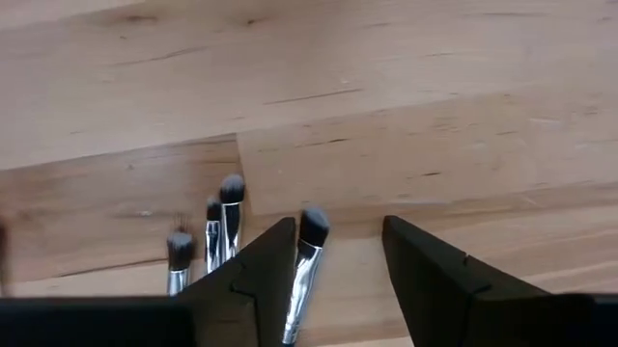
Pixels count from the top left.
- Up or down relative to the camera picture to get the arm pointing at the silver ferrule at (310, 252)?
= down
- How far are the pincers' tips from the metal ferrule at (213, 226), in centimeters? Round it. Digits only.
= 5
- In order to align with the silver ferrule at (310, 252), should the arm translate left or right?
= left
